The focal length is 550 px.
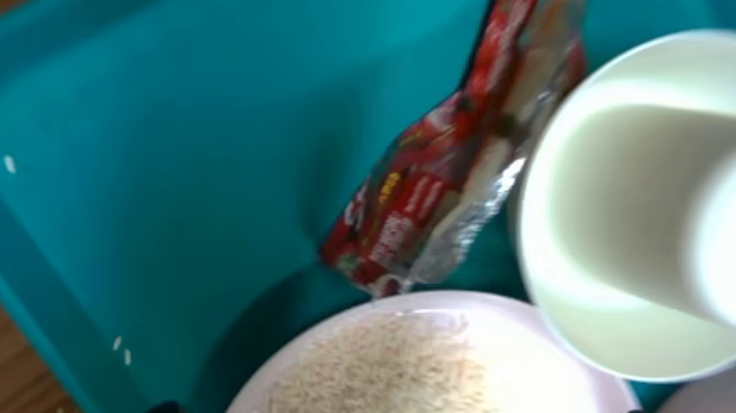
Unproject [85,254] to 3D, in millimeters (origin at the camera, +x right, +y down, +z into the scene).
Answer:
(-106, 18, 214)

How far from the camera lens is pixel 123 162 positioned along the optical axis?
21.0 centimetres

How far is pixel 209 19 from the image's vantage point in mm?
203

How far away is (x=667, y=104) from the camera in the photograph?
0.174 m

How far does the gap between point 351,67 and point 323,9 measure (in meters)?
0.022

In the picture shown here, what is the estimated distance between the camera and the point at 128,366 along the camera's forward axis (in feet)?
0.729

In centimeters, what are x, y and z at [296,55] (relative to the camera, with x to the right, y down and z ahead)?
(-2.6, -5.5, 20.8)

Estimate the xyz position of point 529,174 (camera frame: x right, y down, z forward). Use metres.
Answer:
(0.051, -0.010, 0.171)

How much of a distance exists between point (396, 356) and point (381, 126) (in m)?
0.091

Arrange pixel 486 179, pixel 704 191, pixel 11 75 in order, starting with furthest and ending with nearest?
pixel 11 75, pixel 486 179, pixel 704 191

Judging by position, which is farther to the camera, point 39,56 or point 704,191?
point 39,56

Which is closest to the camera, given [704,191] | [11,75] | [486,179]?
[704,191]

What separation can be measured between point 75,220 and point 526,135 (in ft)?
0.543

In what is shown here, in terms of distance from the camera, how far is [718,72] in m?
0.172

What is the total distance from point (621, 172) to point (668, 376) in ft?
0.252

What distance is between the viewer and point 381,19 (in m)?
0.207

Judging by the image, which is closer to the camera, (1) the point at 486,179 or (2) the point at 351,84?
(1) the point at 486,179

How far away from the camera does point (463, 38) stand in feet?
0.691

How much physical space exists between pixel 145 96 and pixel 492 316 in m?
0.154

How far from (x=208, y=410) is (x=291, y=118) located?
0.406ft

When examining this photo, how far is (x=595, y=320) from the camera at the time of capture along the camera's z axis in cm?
18.2

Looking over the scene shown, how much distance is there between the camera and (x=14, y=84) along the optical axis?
0.664 ft

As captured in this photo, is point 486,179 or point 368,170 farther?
point 368,170
